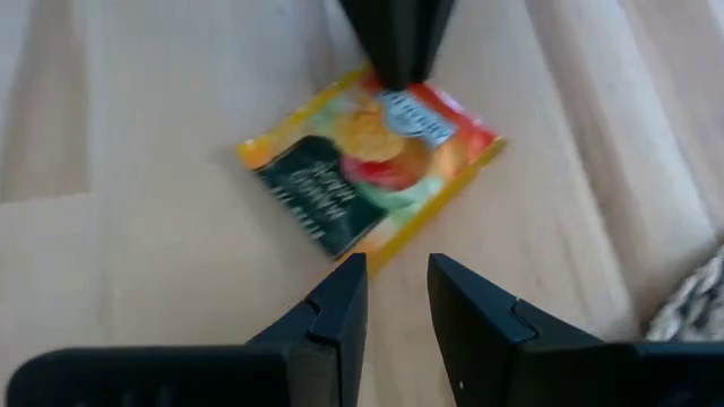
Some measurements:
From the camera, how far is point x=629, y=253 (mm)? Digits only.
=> 137
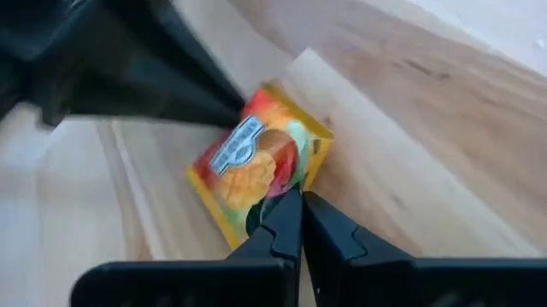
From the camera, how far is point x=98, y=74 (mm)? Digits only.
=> 94
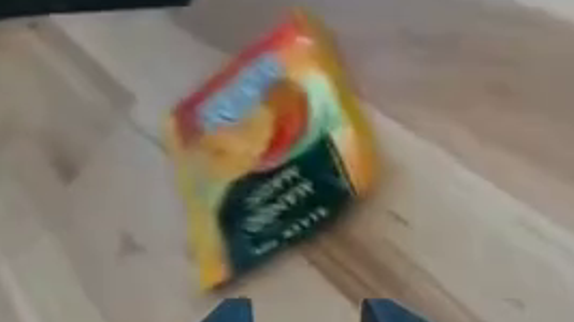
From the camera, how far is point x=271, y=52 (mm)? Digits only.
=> 235
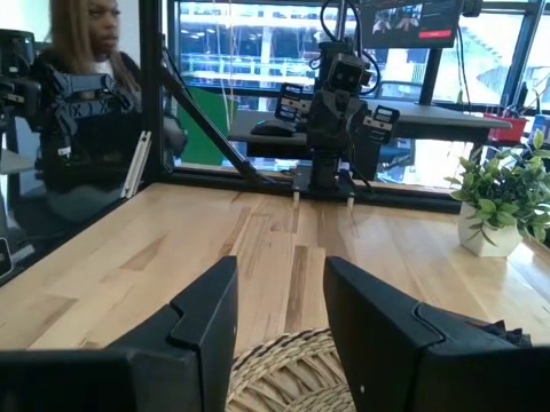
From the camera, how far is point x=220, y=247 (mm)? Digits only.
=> 529
